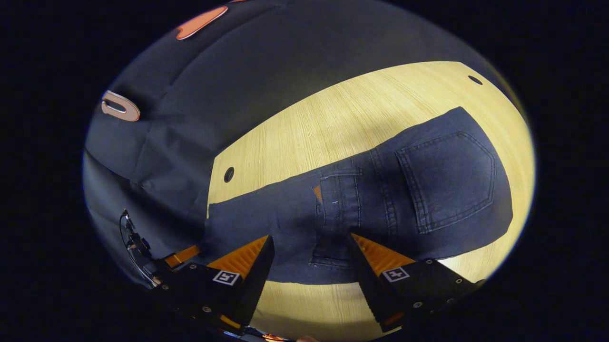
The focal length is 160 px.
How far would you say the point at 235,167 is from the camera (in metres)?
0.452

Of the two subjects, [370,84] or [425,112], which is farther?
[370,84]

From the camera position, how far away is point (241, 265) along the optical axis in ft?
0.292

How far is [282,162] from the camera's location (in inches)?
13.68

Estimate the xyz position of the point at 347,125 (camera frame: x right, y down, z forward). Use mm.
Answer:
(86, -116, 297)

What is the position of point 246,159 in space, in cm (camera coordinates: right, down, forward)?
(-17.7, -5.2, 43.4)

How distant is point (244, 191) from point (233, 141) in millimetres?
265

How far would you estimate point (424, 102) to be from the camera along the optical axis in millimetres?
217

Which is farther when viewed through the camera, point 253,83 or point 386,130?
point 253,83

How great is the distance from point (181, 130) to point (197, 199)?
0.426m

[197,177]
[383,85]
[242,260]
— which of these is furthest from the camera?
[197,177]

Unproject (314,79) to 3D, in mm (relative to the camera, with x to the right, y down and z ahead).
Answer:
(21, -275, 318)

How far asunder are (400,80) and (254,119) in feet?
1.454

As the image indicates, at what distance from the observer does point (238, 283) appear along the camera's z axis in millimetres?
61

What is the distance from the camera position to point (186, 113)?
0.308m

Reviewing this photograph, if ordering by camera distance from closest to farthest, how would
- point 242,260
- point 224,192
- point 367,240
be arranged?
point 242,260 → point 367,240 → point 224,192

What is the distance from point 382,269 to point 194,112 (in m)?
0.522

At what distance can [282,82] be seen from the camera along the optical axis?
0.314 m

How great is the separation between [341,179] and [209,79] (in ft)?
1.234

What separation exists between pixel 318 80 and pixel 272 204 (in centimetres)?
35.8

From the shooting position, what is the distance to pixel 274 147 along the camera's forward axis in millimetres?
382

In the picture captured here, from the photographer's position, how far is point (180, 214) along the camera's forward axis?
1.868ft

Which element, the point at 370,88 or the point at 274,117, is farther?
the point at 274,117
